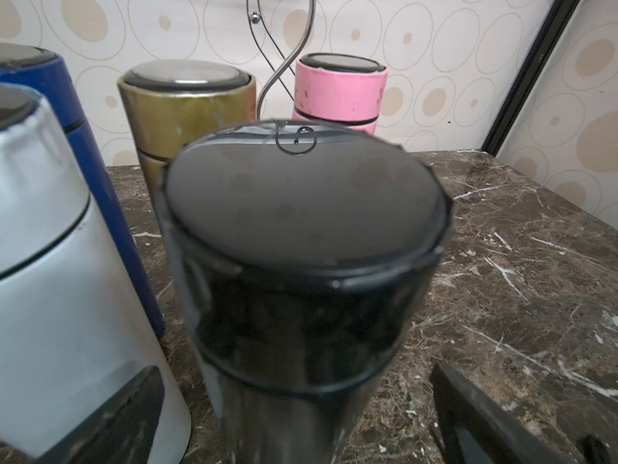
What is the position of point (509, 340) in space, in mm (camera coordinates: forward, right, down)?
(296, 213, 108)

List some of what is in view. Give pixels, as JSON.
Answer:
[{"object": "black thermos", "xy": [298, 248]}]

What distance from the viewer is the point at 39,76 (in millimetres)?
117

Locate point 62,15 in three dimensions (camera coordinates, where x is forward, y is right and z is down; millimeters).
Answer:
(377, -367, -301)

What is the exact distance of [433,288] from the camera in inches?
13.33

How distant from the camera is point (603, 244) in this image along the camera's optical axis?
443 mm

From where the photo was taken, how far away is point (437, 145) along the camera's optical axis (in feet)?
2.315

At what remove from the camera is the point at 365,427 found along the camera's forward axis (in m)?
0.220

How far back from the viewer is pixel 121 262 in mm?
110

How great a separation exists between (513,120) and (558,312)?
0.541 m

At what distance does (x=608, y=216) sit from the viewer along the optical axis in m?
0.547

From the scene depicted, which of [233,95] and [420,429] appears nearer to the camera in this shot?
[233,95]

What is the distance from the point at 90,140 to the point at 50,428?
13.5cm

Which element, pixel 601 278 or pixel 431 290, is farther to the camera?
pixel 601 278

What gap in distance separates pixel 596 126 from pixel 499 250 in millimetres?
387

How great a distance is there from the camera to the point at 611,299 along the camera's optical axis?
356mm

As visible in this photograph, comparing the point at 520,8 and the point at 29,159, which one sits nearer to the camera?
the point at 29,159

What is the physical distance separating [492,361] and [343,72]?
0.948 ft
